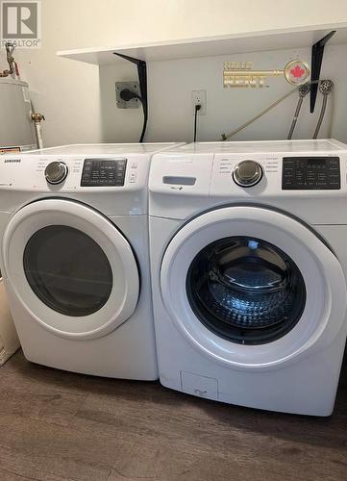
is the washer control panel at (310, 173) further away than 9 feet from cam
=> no
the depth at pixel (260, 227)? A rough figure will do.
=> 5 feet from the camera.
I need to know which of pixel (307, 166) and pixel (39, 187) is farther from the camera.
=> Pixel (39, 187) is farther.
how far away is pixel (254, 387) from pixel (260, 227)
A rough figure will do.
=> Close to 2 feet.
